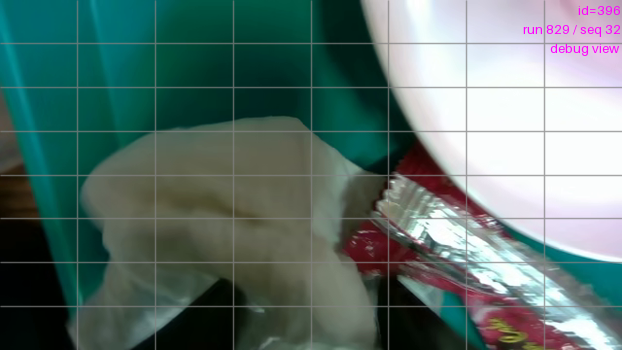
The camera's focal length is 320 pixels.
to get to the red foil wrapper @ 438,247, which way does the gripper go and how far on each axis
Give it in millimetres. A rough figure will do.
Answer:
Should be 34 mm right, 19 mm up and 4 mm back.
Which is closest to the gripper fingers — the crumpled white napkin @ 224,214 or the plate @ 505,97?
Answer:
The crumpled white napkin is the closer one.
